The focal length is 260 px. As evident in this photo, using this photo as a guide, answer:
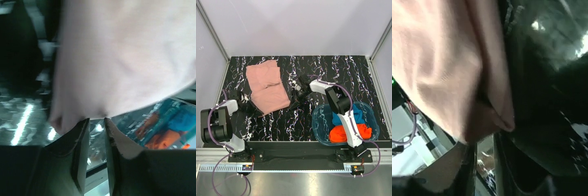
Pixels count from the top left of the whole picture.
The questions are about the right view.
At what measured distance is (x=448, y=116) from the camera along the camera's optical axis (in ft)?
0.329

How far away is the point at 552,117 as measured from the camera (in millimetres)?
90

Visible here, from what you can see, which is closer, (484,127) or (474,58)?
(474,58)

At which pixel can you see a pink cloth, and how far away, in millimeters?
[433, 35], 88 millimeters

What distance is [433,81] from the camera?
9.4 cm

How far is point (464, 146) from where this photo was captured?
0.107 metres

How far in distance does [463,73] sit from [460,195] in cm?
3.9

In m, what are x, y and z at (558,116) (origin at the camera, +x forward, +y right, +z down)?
(0.086, 0.023, 0.006)

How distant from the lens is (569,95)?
0.244ft

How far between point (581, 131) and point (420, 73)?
6.2 cm

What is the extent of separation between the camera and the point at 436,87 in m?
0.096

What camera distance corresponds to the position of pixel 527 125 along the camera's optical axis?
11.3 centimetres

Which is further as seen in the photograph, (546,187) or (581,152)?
(581,152)

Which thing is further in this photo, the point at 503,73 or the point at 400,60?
the point at 400,60

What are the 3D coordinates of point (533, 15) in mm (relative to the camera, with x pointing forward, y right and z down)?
(68, 11, -22)

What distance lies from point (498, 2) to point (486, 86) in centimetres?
3.0

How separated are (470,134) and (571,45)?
0.058 m

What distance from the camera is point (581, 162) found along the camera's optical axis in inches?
3.58
